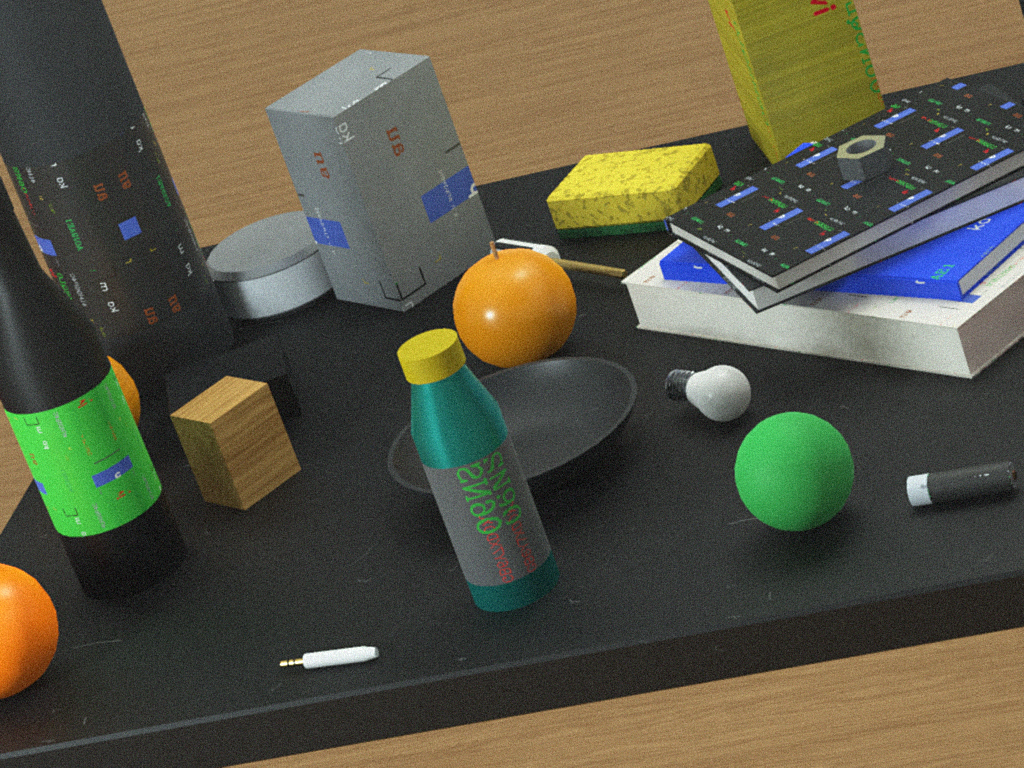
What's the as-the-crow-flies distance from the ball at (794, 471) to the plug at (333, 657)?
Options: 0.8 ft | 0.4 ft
0.8 ft
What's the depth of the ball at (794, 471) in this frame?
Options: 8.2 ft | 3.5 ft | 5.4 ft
5.4 ft
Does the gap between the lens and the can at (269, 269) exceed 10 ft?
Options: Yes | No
No
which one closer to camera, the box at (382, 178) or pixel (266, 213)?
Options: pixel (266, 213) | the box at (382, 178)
the box at (382, 178)
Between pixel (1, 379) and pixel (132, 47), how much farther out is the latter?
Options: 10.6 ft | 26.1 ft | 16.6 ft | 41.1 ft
10.6 ft
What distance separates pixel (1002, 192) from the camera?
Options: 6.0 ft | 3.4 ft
6.0 ft
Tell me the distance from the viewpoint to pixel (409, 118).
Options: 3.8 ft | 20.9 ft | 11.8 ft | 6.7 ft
6.7 ft
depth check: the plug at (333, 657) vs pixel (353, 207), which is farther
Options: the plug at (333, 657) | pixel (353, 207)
pixel (353, 207)
